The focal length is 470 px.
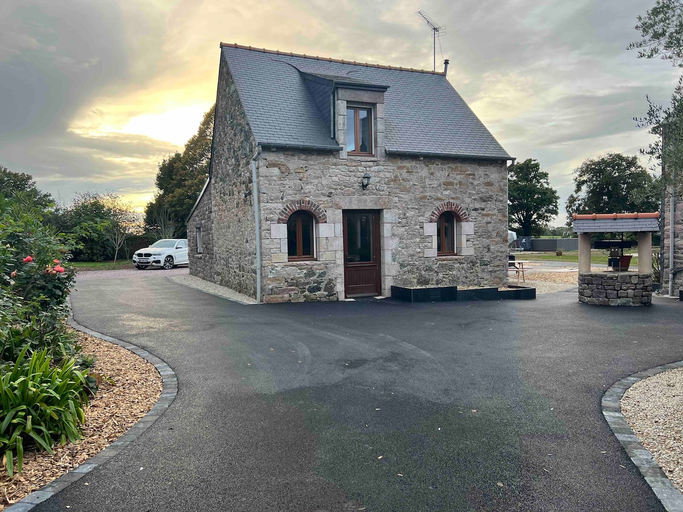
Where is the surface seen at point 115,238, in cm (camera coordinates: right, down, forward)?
(-1389, -107, 2897)

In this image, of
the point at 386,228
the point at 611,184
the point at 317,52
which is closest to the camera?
the point at 386,228

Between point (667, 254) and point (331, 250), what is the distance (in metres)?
9.11

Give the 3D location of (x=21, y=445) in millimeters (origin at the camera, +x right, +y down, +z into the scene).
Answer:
(-2330, 1377, 3434)

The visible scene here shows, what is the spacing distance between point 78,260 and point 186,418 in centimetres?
2858

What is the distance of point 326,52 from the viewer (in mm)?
19188

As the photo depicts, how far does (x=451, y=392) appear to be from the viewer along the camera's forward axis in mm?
5027

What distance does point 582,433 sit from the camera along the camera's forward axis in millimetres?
3967

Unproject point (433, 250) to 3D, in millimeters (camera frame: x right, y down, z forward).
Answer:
(2621, -153, 13375)

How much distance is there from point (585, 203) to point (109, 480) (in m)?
44.6

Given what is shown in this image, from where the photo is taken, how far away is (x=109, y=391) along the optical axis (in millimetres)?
4980

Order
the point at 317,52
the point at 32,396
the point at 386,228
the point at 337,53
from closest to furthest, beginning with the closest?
the point at 32,396 < the point at 386,228 < the point at 337,53 < the point at 317,52

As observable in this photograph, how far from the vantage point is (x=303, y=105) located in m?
13.3

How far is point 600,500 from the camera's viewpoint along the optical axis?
2.99 metres

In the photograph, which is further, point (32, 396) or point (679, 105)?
point (679, 105)

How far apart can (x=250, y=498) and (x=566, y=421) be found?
2.87 metres

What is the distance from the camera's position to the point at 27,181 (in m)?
39.9

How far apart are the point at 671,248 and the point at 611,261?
1.93 meters

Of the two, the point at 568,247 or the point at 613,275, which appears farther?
the point at 568,247

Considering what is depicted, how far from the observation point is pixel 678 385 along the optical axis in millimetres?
5191

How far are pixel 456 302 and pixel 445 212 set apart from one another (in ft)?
10.8

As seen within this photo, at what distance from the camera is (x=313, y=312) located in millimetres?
10344
